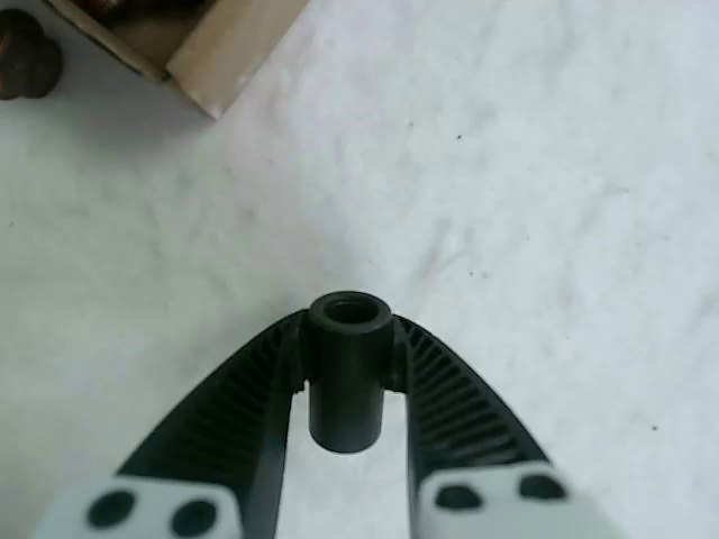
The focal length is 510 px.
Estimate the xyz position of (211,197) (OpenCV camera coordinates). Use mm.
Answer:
(-46, -20, 143)

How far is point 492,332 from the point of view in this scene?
15.5cm

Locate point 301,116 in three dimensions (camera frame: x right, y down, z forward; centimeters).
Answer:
(-2.0, -4.4, 14.4)

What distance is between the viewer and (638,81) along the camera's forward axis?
159 mm

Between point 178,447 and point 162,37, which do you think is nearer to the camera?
point 178,447

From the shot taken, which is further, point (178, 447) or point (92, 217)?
point (92, 217)

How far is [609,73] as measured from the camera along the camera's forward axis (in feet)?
0.517

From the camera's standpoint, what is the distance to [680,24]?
0.521 feet

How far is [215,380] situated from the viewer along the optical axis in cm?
10.7

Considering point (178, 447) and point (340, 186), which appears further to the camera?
point (340, 186)

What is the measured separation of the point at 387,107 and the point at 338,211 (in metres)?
0.033

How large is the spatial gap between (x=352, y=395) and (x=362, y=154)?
68mm

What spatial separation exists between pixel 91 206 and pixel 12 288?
3.0cm

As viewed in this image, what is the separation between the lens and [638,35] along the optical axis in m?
0.157

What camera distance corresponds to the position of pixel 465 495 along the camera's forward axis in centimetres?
7.7

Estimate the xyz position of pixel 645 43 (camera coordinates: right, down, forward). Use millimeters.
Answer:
(85, -71, 158)

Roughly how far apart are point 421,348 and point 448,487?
0.045 metres

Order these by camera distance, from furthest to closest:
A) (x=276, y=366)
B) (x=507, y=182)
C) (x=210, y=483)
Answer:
1. (x=507, y=182)
2. (x=276, y=366)
3. (x=210, y=483)

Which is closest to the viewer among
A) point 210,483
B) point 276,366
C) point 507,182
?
point 210,483

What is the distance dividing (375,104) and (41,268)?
10.2 centimetres

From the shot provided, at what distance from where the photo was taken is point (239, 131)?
0.143m

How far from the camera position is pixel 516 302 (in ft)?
0.513

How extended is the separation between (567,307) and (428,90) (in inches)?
3.12
